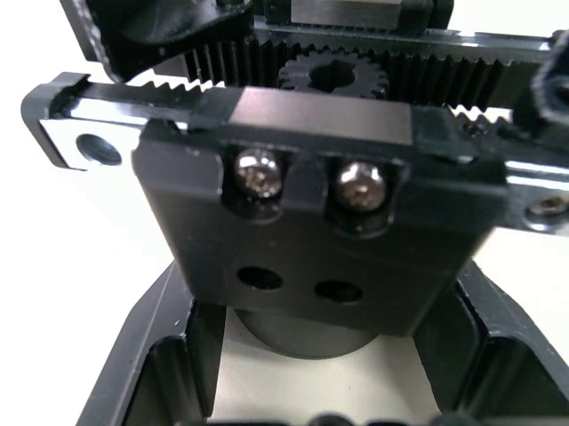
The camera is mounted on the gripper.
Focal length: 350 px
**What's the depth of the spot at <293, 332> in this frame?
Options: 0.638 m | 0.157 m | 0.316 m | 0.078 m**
0.078 m

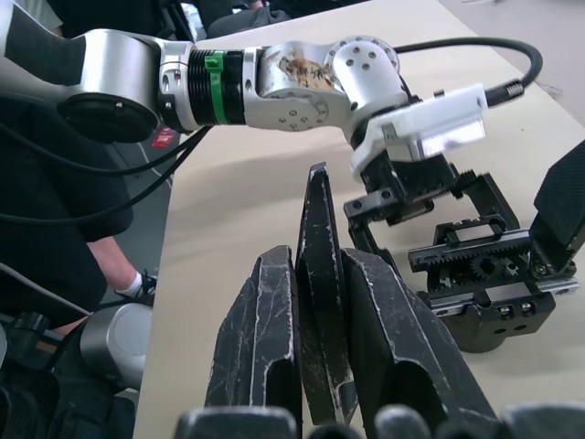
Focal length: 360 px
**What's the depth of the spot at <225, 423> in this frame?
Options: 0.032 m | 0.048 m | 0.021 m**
0.048 m

